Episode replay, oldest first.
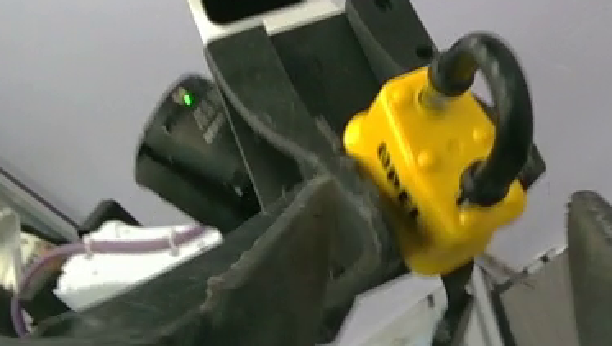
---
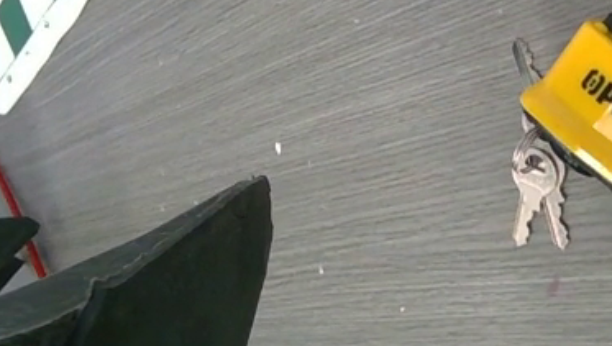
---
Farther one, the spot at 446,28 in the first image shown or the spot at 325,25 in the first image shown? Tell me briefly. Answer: The spot at 446,28 in the first image shown is farther.
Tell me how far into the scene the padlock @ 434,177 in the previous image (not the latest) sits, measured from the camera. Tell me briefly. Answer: I'd say 16.7 centimetres.
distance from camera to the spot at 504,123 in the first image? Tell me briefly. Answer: It's 13.6 centimetres away.
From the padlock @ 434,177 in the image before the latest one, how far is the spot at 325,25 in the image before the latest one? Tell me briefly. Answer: That's roughly 11.9 centimetres.
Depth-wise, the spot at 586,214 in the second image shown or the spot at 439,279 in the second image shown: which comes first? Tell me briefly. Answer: The spot at 586,214 in the second image shown is the nearer one.
